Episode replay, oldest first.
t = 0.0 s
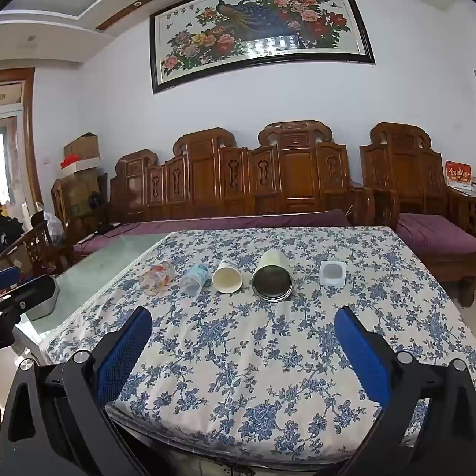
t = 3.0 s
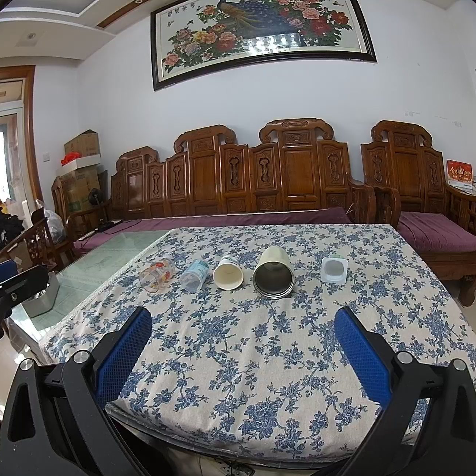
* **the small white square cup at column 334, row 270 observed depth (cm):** 50.4
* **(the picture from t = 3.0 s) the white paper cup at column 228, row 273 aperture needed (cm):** 7.3
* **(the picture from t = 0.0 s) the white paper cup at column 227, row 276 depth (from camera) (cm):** 53.8
